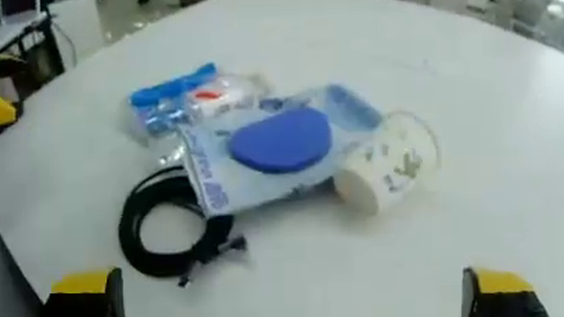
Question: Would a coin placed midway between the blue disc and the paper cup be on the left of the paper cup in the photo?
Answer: yes

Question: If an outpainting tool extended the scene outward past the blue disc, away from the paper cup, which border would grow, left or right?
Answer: left

